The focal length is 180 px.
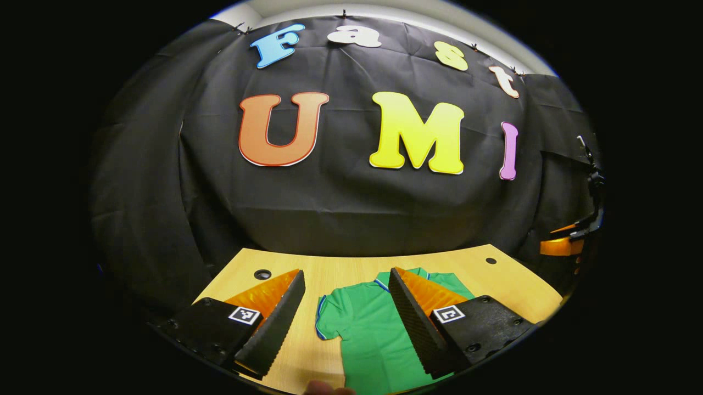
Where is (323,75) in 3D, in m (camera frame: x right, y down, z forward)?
(-0.085, -0.473, 0.437)

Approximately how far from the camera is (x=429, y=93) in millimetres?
457

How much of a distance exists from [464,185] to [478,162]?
0.415ft

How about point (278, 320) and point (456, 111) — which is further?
point (456, 111)

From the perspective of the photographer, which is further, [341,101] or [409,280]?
[341,101]

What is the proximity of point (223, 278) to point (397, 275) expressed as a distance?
0.50 m

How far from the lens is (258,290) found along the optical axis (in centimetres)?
9.7

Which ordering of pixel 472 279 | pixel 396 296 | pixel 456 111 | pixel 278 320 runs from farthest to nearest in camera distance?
pixel 456 111 > pixel 472 279 > pixel 396 296 > pixel 278 320

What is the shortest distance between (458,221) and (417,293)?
61.2cm

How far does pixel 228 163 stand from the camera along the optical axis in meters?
0.47

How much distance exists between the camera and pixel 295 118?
18.46 inches

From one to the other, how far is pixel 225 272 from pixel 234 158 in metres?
0.41

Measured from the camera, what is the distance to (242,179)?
488mm

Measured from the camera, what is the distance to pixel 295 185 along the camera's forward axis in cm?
51.2

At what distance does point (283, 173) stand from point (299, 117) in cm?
20.4

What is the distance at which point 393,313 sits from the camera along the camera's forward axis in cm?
31.9

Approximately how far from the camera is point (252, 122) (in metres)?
0.45

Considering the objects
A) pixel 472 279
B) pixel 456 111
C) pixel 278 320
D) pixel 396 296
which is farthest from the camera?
pixel 456 111

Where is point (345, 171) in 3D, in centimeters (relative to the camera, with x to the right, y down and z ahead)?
(-1.1, -10.0, 51.4)

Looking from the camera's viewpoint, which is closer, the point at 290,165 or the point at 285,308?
the point at 285,308

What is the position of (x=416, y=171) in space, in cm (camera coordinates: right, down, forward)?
(21.2, -10.5, 52.5)

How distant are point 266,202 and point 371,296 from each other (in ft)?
1.44

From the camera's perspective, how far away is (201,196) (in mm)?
457
